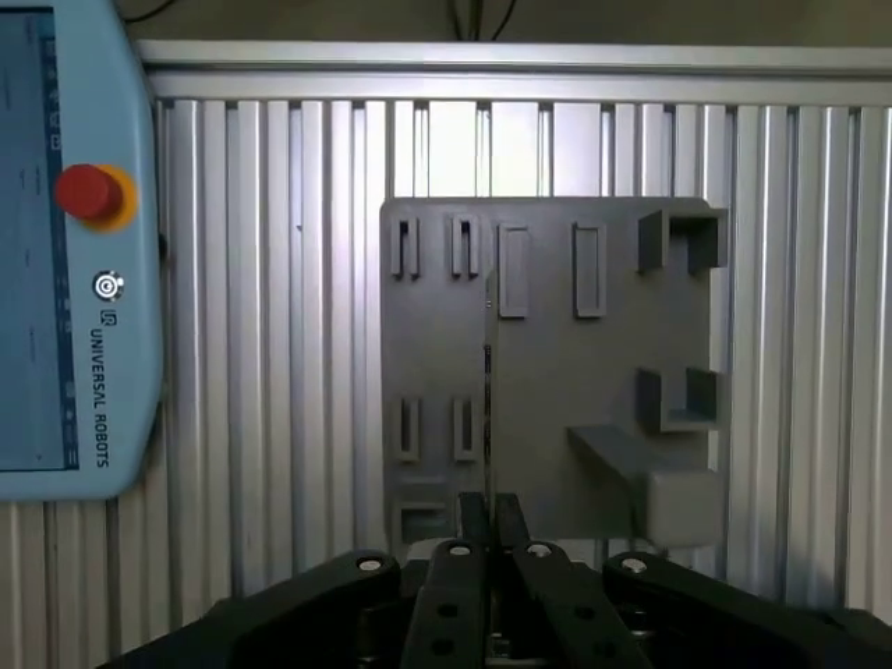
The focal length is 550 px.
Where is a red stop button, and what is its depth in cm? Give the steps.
Position in the image: (88, 194)
Edge pixels: (89, 165), (89, 220)
Apparent span = 220 − 165 = 55 px
Actual span ≈ 2.9 cm
Distance from the camera = focal length × actual span / apparent span = 550 × 2.9 / 55 = 29.0 cm
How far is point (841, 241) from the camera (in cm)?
35.4
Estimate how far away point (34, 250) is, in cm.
31.2
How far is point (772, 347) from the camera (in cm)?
35.5
